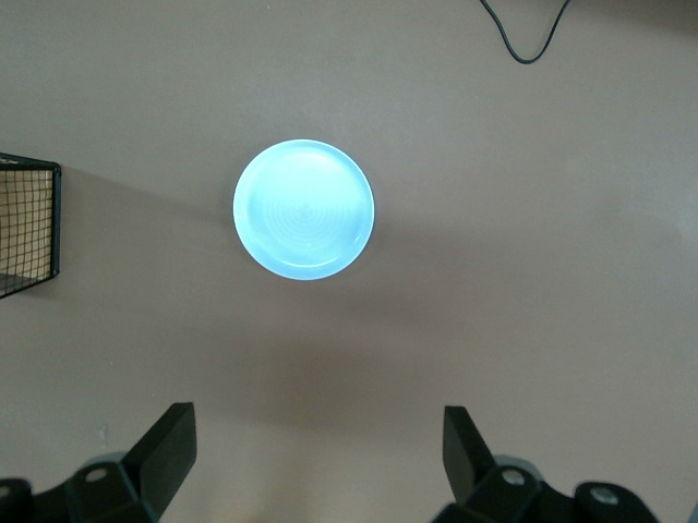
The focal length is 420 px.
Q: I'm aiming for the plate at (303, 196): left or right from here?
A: left
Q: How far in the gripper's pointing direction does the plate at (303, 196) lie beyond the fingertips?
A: about 41.9 cm
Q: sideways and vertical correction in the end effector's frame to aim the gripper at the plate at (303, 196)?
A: left 5.0 cm, then up 10.1 cm
